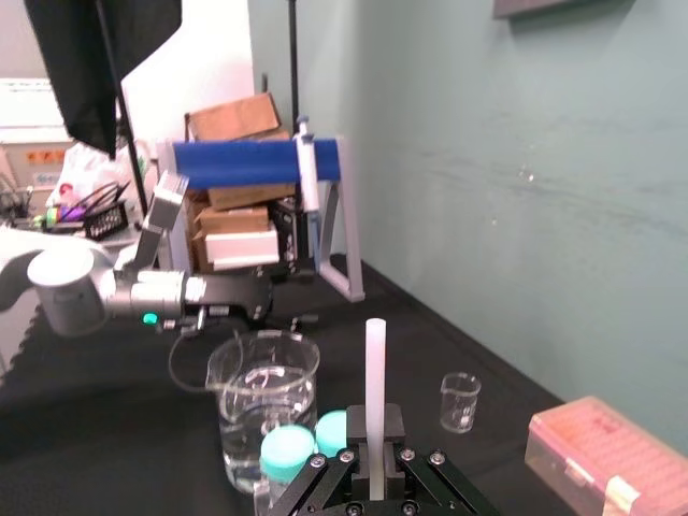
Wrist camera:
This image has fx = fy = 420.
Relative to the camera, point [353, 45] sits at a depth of 1403 mm.
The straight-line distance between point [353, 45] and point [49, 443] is 1374 mm.
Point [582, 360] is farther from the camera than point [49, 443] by 362 mm.
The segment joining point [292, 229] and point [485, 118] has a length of 1106 mm.
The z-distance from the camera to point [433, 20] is 1025 mm.
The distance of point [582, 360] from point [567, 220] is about 264 mm.
